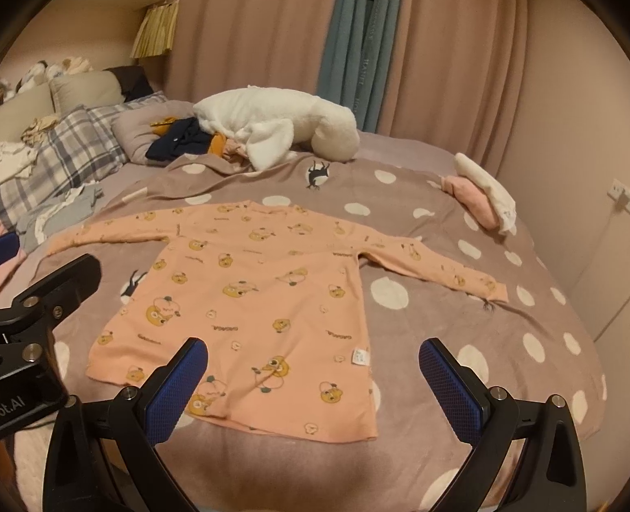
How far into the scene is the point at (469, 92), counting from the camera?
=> Around 106.0 centimeters
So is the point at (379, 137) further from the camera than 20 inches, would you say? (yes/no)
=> Yes
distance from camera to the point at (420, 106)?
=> Around 117.7 centimeters
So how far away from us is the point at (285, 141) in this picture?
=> Around 64.0 centimeters
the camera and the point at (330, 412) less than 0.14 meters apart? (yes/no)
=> No
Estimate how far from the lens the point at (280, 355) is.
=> Around 26.2 centimeters
